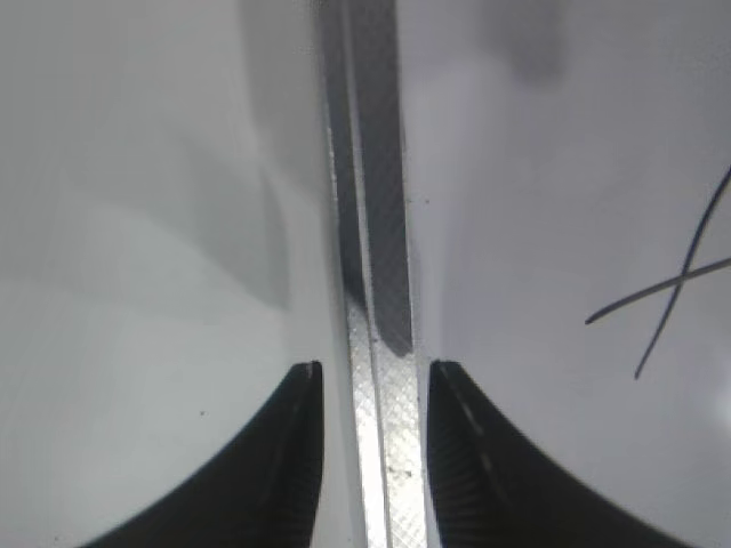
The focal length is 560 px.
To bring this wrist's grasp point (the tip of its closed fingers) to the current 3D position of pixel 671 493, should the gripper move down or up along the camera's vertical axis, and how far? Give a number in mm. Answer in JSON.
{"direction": "down", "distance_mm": 43}

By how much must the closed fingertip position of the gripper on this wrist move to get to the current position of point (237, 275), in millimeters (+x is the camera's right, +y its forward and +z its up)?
(-36, 27, 30)

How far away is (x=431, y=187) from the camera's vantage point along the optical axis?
0.146 m

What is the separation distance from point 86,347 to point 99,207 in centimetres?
3.9

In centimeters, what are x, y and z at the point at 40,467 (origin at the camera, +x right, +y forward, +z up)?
(-9.1, 15.9, -6.0)

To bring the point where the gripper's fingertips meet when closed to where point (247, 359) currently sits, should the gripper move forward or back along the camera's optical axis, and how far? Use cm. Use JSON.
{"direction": "forward", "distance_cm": 3.4}

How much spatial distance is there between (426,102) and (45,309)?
0.111 meters

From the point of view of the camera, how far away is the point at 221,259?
14.5 centimetres

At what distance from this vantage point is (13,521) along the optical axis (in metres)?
0.164

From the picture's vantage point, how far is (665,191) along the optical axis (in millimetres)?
154

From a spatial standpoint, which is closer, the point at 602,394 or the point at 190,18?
the point at 190,18

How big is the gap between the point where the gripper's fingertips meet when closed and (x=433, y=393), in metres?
0.018

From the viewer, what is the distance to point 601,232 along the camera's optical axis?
156 mm

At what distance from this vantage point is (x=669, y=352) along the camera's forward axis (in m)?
0.169

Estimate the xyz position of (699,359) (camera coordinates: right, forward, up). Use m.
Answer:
(0.101, 0.171, -0.031)

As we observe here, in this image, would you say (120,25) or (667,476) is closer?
(120,25)

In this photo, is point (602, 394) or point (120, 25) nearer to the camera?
point (120, 25)

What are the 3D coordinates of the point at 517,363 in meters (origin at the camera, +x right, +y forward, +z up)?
(0.044, 0.164, -0.032)

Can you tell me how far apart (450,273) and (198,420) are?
0.082m

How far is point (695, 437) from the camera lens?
179 mm

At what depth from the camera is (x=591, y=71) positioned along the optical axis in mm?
143

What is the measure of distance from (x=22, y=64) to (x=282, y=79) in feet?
0.193

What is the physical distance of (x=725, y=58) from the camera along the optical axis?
14.4cm

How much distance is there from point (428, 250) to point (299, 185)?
38 mm

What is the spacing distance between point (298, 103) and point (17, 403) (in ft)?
0.363
